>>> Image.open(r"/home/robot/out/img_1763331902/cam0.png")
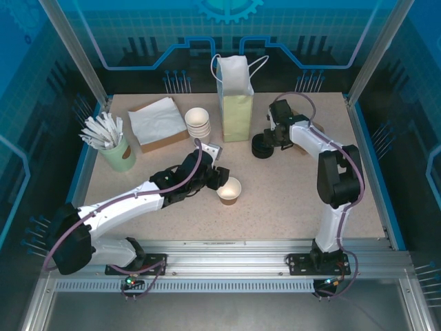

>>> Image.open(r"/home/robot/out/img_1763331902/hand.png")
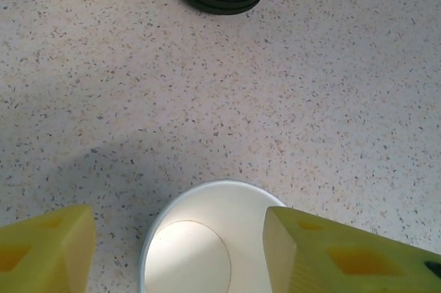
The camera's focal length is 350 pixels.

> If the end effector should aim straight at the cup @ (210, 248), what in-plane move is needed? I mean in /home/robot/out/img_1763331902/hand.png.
2.2 cm right, then 13.5 cm down
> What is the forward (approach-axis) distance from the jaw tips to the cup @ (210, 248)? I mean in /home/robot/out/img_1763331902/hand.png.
10.3 cm
